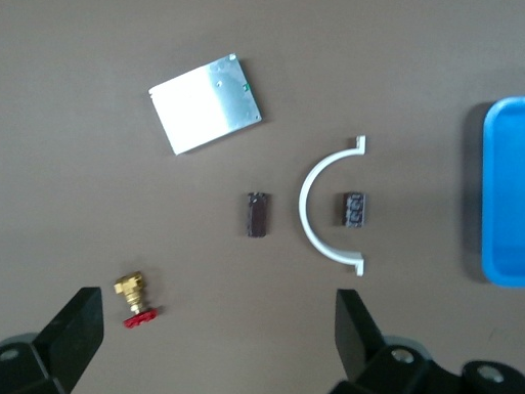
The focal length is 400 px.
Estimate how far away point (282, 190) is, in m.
0.59
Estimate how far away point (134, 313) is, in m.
0.62
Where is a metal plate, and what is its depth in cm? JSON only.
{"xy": [205, 104], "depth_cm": 54.8}
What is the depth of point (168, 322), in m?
0.62
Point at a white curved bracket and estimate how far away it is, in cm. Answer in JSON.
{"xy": [350, 258], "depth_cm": 56.8}
